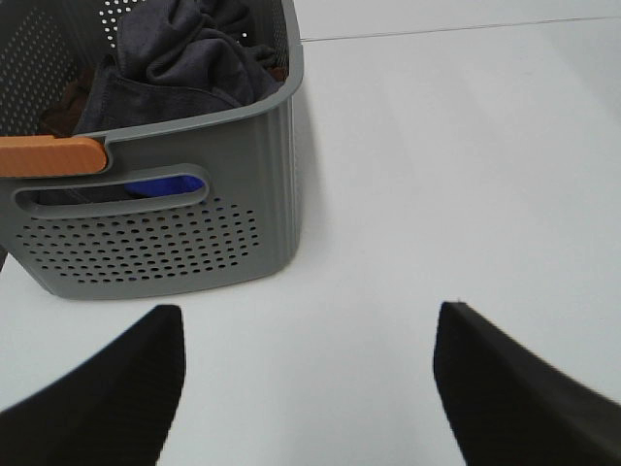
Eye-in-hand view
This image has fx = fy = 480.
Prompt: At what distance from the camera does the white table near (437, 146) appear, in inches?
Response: 21.4

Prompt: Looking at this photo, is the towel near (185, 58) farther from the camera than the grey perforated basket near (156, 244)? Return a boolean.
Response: True

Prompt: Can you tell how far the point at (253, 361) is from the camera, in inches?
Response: 14.9

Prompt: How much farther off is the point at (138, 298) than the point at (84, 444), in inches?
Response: 13.9

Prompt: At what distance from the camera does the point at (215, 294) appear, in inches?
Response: 16.6

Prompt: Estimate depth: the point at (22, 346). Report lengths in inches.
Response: 15.6

